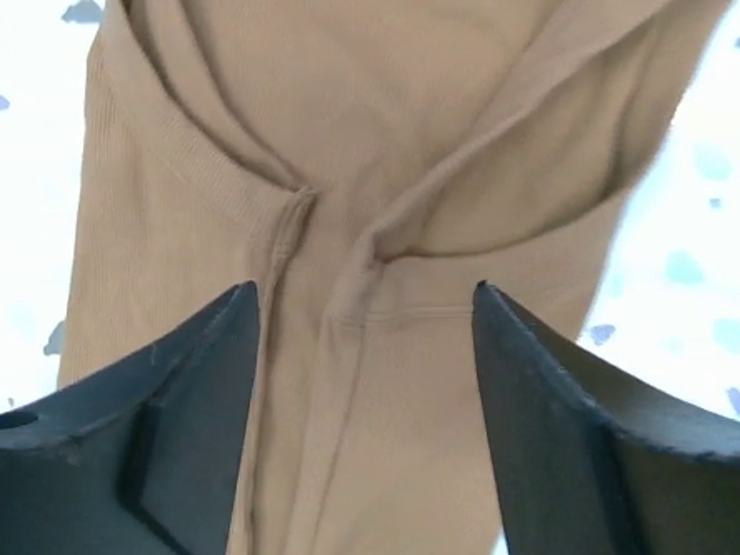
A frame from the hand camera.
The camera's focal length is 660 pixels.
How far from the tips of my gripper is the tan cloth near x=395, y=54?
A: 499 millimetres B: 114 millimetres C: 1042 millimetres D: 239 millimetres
B
